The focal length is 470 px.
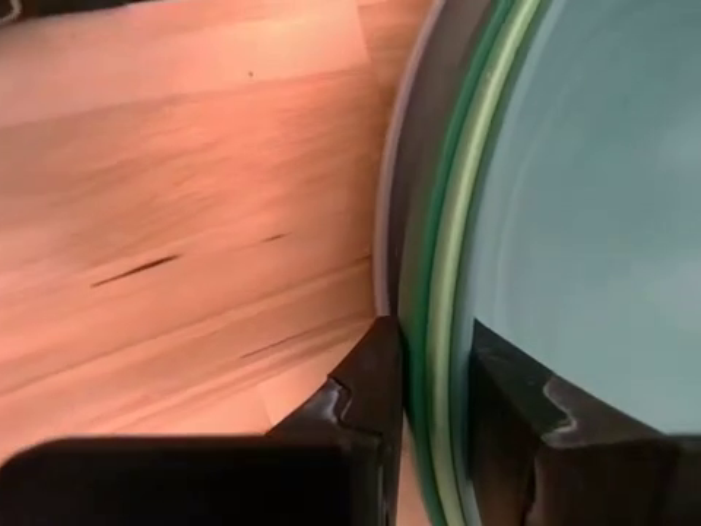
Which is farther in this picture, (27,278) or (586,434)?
(27,278)

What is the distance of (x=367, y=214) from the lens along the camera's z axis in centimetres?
13.9

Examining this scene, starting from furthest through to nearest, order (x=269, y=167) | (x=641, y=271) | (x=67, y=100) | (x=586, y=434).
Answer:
1. (x=641, y=271)
2. (x=269, y=167)
3. (x=67, y=100)
4. (x=586, y=434)

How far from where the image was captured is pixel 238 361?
0.419ft

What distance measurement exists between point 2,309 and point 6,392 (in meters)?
0.019

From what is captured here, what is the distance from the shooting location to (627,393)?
5.97 inches

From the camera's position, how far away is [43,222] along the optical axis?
106 millimetres

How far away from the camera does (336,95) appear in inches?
5.17

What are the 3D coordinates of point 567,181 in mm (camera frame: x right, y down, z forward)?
(62, -23, 132)

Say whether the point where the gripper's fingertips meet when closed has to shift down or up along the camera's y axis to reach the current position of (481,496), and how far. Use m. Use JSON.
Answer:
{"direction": "down", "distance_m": 0.021}

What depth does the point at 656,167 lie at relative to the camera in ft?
0.471

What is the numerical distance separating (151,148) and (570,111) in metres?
0.109

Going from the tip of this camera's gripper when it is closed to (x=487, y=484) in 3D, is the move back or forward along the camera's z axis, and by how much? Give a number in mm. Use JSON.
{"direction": "back", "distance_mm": 34}

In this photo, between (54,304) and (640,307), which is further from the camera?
(640,307)

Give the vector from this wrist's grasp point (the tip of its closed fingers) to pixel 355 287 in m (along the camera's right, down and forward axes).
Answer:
(-0.014, -0.011, 0.031)

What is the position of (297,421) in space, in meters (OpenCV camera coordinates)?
(-0.007, 0.021, 0.062)

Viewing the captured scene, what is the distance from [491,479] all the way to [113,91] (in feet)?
0.364

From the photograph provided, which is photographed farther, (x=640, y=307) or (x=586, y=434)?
(x=640, y=307)

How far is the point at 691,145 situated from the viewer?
0.482 feet

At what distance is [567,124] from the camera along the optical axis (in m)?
0.127

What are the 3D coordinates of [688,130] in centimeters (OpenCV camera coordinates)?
(10.8, -4.2, 14.5)

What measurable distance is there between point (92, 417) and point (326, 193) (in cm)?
8.0

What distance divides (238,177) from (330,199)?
0.026 metres

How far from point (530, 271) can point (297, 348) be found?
0.228 feet

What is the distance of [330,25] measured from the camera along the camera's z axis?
0.422 ft

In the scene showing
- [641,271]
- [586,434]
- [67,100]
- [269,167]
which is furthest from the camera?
[641,271]

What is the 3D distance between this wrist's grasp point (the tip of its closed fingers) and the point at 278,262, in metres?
0.045
